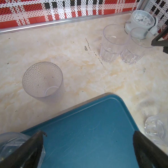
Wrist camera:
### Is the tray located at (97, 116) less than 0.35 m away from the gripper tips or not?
Yes

